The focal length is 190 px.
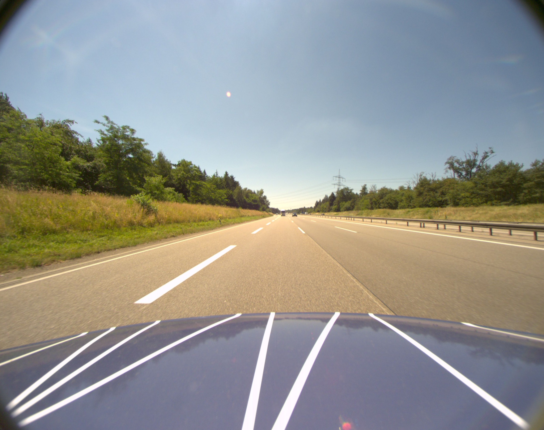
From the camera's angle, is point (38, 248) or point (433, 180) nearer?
point (38, 248)

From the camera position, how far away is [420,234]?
12638mm

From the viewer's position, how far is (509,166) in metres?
47.2

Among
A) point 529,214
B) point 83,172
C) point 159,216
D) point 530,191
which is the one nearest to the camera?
point 159,216

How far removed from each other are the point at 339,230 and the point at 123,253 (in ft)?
49.0

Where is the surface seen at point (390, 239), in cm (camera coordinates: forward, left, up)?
(1100, -677, -128)

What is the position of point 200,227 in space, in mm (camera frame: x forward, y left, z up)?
(19241, 7294, -1081)

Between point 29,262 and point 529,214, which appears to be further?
point 529,214

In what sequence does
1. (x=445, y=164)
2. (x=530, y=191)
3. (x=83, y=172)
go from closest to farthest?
(x=83, y=172), (x=530, y=191), (x=445, y=164)

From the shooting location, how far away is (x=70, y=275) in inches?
229

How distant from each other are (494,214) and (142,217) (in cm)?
4919

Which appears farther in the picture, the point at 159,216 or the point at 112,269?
the point at 159,216

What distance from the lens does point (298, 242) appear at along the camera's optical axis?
10.4 metres

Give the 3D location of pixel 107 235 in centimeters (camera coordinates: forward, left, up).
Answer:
(1016, 880, -98)

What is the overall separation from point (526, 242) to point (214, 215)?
26980 millimetres

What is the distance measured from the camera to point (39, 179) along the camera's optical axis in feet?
60.4

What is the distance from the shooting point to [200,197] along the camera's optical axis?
65621 mm

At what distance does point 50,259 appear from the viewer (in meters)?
6.65

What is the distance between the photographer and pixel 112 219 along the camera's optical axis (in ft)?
37.5

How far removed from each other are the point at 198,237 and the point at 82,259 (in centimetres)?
681

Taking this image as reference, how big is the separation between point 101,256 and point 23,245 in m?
2.21

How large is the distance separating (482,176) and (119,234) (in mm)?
79704

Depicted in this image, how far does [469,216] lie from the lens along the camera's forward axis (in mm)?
35002
